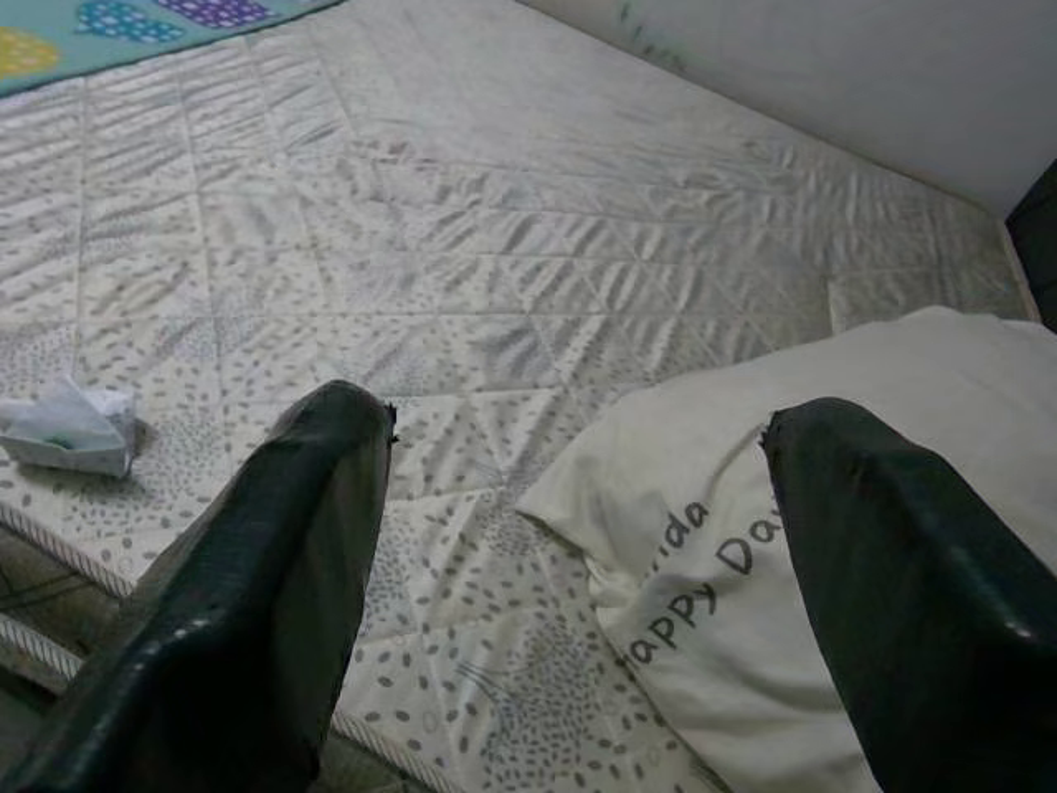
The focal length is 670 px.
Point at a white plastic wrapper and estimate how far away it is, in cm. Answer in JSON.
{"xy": [78, 430], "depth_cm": 43.4}
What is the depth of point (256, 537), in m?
0.062
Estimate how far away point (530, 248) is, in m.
0.775
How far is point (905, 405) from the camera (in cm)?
47.9
